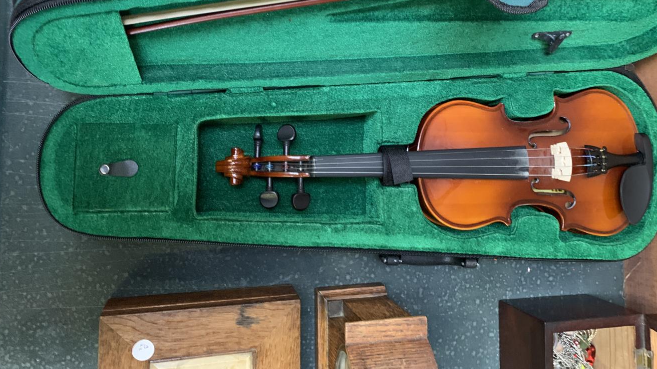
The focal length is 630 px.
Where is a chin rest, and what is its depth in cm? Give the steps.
Location: (637, 182)
Edges: (631, 224), (646, 135)
Apparent size = sqrt((646 - 631)^2 + (224 - 135)^2) = 90 px
True size ≈ 10.1 cm
Depth = focal length * true size / apparent size = 630 * 10.1 / 90 = 70.7 cm
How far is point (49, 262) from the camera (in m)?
0.704
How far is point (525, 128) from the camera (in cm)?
70.5
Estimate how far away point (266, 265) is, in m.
0.754
